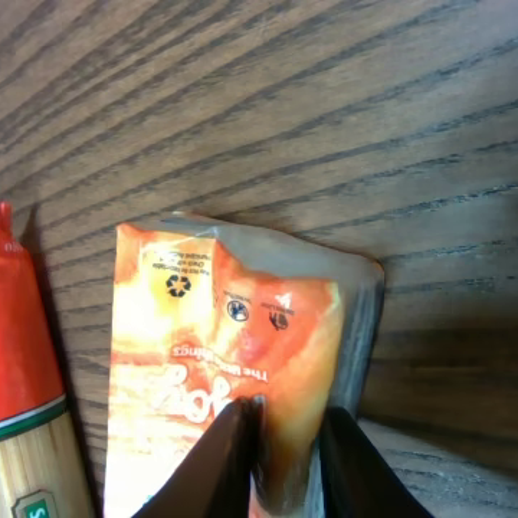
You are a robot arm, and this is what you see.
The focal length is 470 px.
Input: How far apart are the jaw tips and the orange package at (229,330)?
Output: 2.3 cm from the fingertips.
